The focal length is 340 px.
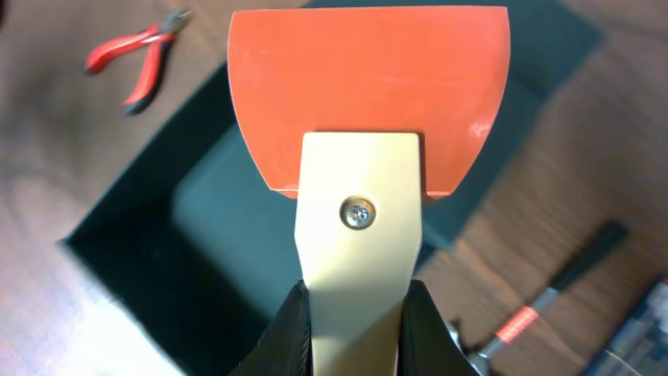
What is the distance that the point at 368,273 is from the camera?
0.095 meters

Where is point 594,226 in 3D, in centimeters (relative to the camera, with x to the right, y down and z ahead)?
(22.7, 3.4, 28.9)

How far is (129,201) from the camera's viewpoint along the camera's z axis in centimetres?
26.7

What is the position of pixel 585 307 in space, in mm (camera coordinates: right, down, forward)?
(217, 103, 286)

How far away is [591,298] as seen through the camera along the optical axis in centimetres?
28.6

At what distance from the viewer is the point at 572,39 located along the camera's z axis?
0.298 m

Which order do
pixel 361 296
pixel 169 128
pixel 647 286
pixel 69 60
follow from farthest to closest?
1. pixel 69 60
2. pixel 647 286
3. pixel 169 128
4. pixel 361 296

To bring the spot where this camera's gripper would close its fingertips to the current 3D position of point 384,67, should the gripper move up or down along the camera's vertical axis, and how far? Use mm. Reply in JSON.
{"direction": "up", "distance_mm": 70}

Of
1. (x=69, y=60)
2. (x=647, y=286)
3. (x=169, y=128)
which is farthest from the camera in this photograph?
(x=69, y=60)

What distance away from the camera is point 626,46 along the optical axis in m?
0.295

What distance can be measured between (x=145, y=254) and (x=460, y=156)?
11.52 inches

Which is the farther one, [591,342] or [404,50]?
[591,342]

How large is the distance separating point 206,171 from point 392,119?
0.826 feet

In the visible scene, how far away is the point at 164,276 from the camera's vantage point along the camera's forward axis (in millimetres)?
297

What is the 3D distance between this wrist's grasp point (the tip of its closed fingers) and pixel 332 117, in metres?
0.056

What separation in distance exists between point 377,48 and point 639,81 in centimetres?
32.4

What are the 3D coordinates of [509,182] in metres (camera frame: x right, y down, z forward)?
(0.158, -0.004, 0.297)

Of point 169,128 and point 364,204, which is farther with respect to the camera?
point 169,128

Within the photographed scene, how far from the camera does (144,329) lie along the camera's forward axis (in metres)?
0.231

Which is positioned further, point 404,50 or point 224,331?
point 224,331

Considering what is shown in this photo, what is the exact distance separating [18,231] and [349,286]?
1.273 feet

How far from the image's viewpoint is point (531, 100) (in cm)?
29.3

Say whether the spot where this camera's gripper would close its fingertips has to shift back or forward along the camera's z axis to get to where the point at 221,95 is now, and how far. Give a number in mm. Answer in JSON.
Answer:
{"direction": "forward", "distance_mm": 166}

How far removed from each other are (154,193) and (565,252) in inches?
14.07

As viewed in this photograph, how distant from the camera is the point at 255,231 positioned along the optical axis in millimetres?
307

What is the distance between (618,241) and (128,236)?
42.4cm

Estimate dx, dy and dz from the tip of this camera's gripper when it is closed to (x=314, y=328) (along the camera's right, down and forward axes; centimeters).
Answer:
(-0.4, 0.6, 0.3)
